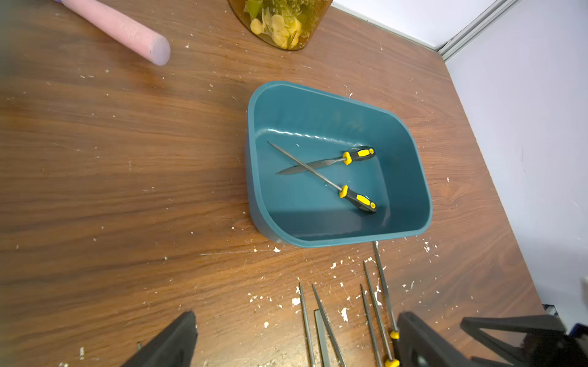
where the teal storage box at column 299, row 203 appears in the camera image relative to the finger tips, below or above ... above
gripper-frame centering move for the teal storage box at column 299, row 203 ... 0.7 centimeters to the right and 3.5 centimeters down
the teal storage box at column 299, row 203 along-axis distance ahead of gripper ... 16.9 centimeters
